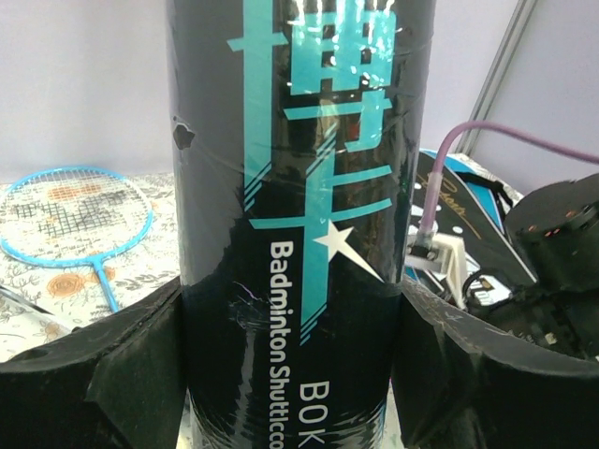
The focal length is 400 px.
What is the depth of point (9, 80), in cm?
55.1
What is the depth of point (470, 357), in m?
0.073
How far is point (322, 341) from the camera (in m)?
0.093
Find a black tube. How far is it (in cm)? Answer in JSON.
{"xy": [299, 81], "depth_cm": 7.5}
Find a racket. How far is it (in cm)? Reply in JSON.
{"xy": [74, 212], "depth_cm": 57.5}
